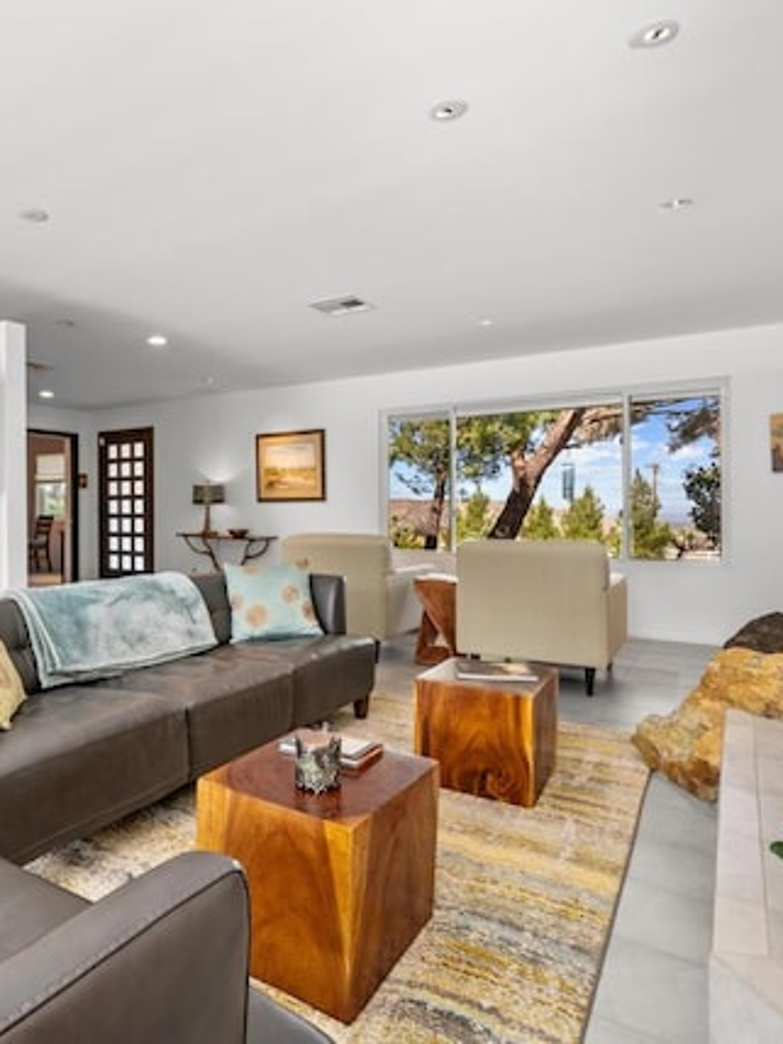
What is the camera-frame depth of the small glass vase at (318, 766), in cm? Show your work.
Edge pixels: (318, 731), (318, 795)
Physical span across the view ≈ 16.3 cm
Span in the image = 795 - 731 = 64 px
Focal length ≈ 690 px
Distance = focal length * physical span / span in the image = 690 * 16.3 / 64 = 175.7 cm
